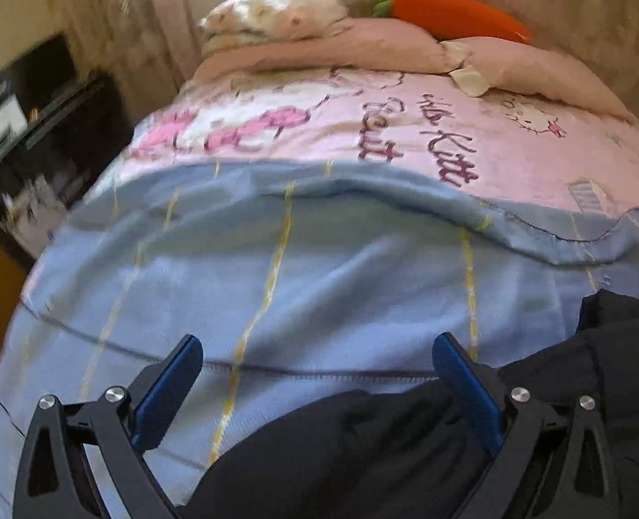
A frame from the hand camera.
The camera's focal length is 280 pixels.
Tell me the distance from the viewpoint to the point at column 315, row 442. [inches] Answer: 4.7in
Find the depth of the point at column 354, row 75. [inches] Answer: 19.2in
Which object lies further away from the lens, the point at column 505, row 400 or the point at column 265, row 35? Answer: the point at column 265, row 35
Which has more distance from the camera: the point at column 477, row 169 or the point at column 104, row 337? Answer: the point at column 477, row 169
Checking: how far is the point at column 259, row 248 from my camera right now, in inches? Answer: 8.9in
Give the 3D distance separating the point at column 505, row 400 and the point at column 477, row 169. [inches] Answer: 11.0in
